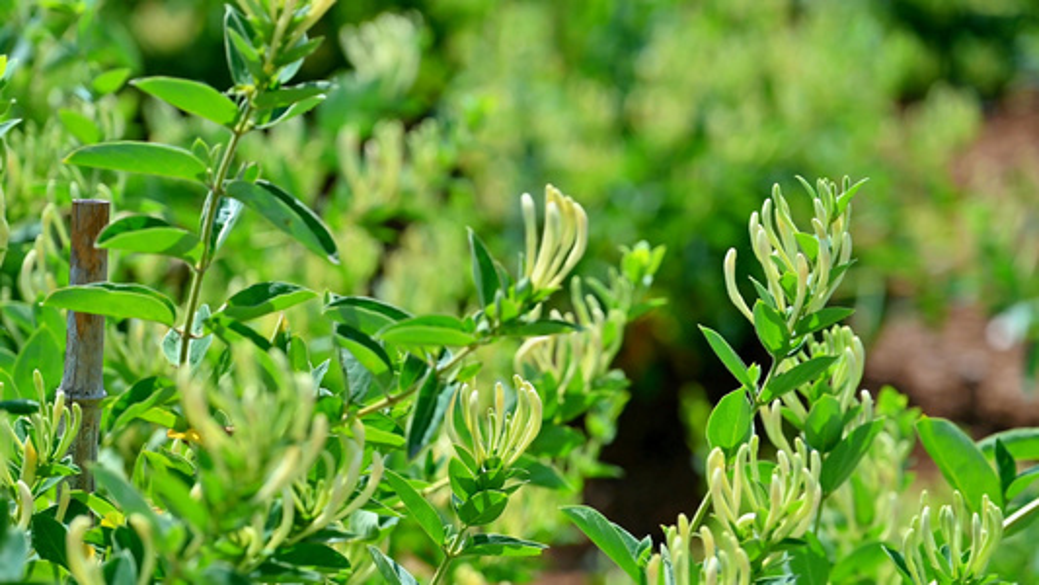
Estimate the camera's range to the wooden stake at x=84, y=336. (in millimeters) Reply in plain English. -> The distance from the camera to the wooden stake at x=84, y=336 is 908 mm.
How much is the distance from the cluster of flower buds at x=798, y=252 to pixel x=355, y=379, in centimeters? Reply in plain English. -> Between the cluster of flower buds at x=798, y=252 and pixel x=355, y=379, the distance is 19.7 cm.
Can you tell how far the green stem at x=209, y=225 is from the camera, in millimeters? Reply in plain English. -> The camera sees the green stem at x=209, y=225 at a depth of 881 mm.
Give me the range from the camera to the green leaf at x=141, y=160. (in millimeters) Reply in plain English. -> The camera sees the green leaf at x=141, y=160 at a depth of 881 mm.
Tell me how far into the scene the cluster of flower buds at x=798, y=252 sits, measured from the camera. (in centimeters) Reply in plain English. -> The cluster of flower buds at x=798, y=252 appears at a camera distance of 85.6 cm.
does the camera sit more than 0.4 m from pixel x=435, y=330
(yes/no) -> Yes.
